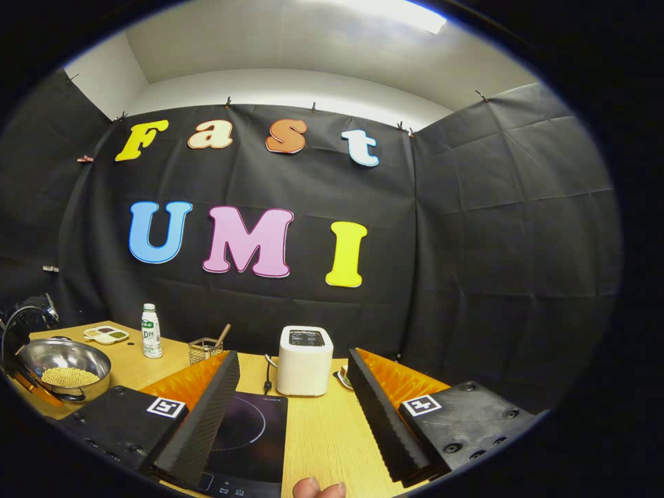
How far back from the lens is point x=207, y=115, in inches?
The depth is 34.5in.

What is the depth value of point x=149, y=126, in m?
About 0.749m from the camera.

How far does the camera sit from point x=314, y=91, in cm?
I'd say 130.1cm.

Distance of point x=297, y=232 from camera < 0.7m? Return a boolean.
false

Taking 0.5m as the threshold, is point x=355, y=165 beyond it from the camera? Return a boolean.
true

